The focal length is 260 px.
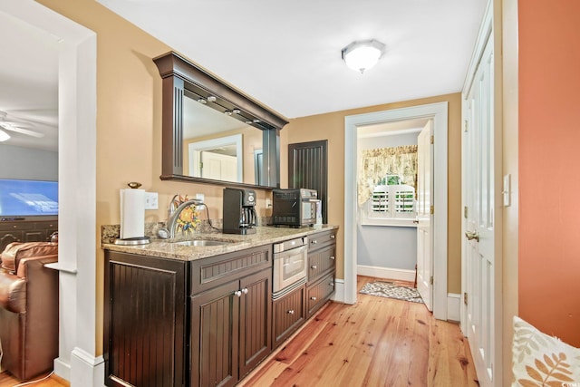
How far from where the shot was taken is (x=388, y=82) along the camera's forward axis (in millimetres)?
2422

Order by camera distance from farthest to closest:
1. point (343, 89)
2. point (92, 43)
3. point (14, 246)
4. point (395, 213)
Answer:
point (395, 213) → point (343, 89) → point (14, 246) → point (92, 43)

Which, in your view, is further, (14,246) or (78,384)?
(14,246)

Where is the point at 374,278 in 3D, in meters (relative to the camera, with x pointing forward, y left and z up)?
(4.08, -1.31, -1.32)

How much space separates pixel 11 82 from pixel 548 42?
3.82 meters

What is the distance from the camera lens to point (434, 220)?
2705 mm

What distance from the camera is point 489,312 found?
1412mm

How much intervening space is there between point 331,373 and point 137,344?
123 centimetres

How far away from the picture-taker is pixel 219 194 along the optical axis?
2.40 metres

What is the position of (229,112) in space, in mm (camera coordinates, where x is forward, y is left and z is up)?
(2500, 572, 765)

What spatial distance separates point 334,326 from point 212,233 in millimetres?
1443

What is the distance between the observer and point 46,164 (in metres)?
5.29

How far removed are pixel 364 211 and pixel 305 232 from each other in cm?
222

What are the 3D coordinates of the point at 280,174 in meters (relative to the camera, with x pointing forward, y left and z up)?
(3.22, 0.12, 0.23)

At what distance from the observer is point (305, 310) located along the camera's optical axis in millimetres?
2412

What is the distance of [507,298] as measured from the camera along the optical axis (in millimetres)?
1110

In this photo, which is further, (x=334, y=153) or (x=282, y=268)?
(x=334, y=153)

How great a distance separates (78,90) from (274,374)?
6.97 feet

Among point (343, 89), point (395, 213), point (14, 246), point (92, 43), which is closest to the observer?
point (92, 43)

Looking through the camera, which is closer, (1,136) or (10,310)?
(10,310)

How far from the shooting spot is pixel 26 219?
4828 millimetres

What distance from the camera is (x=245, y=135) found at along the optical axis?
8.96 ft

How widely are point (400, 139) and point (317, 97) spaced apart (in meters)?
1.96
